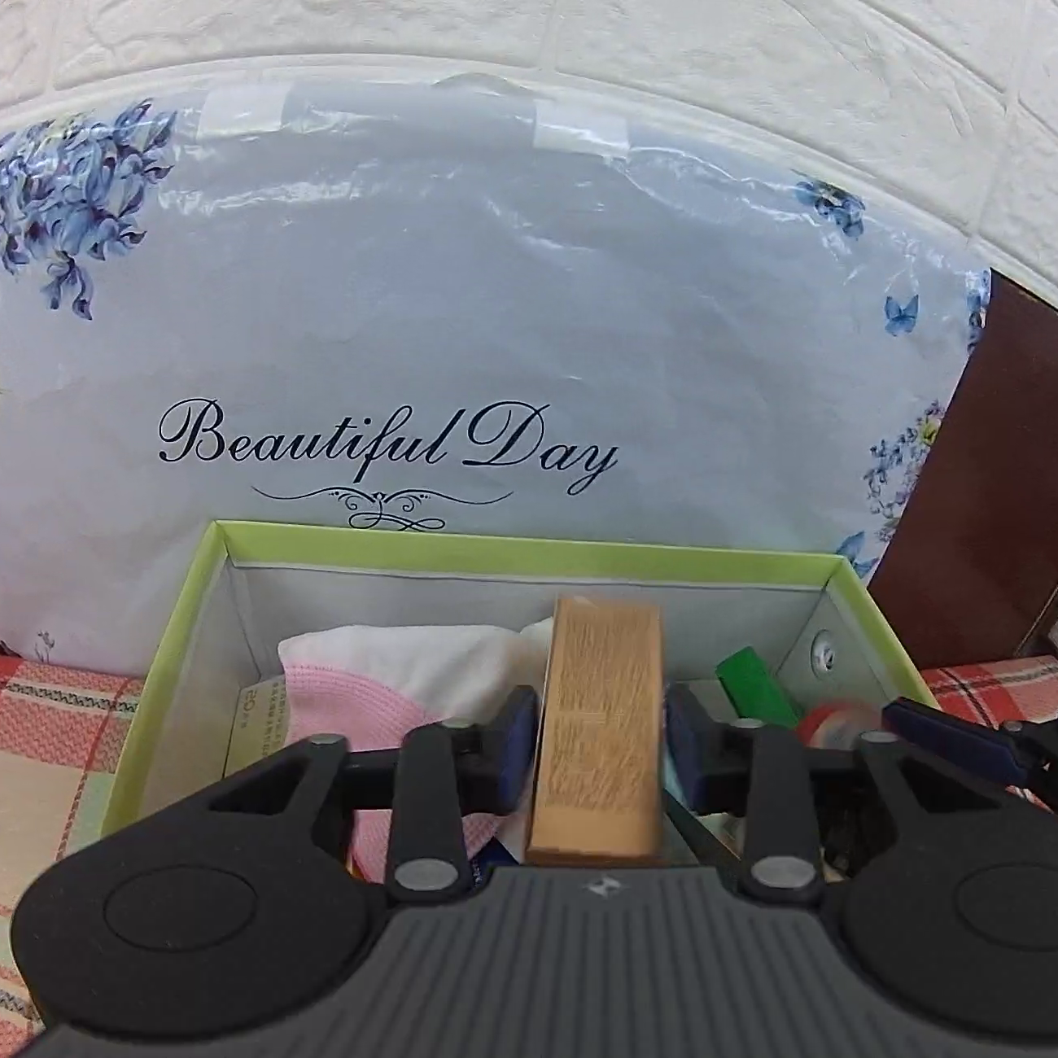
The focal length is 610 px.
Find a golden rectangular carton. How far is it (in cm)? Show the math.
Position in the image: (600, 717)
Endpoints: (541, 729), (661, 734)
Size in pixels = sqrt((661 - 541)**2 + (734 - 729)**2) = 120 px
Real size ~ 2.6 cm
Depth = focal length * real size / size in pixels = 610 * 2.6 / 120 = 13.2 cm
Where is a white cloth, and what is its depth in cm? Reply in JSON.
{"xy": [417, 660], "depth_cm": 16.1}
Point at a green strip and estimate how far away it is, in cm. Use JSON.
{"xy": [749, 684], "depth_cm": 25.1}
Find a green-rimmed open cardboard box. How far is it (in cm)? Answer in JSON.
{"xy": [529, 554], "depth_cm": 23.5}
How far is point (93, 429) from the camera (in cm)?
16.2
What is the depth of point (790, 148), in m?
0.181
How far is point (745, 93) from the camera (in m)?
0.167
